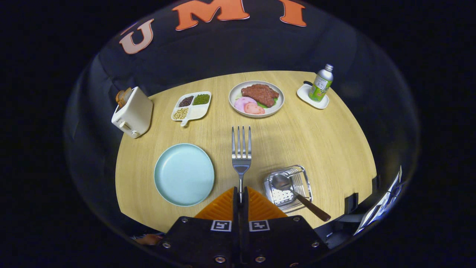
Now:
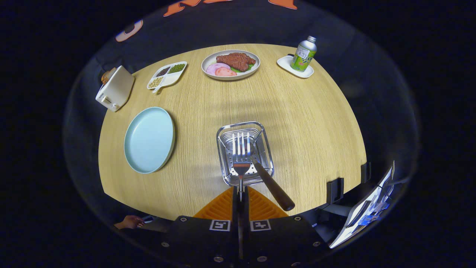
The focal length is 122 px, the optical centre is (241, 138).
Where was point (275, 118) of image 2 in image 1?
[303, 153]
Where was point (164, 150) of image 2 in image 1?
[203, 187]
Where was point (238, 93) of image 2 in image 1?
[268, 131]
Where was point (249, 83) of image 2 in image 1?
[277, 120]
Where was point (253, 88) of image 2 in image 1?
[281, 124]
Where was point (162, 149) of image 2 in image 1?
[200, 185]
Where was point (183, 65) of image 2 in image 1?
[208, 96]
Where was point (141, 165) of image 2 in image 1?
[176, 198]
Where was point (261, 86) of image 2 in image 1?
[287, 122]
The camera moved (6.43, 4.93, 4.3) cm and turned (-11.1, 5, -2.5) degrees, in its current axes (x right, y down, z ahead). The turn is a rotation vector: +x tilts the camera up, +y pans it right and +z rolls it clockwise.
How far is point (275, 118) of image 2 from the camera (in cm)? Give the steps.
Match in image 1: (303, 153)
Lens distortion: too large to triangulate
Depth by eye ≈ 29.5 cm
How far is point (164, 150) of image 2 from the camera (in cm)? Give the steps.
Match in image 1: (203, 187)
Lens distortion: too large to triangulate
Depth by eye ≈ 26.9 cm
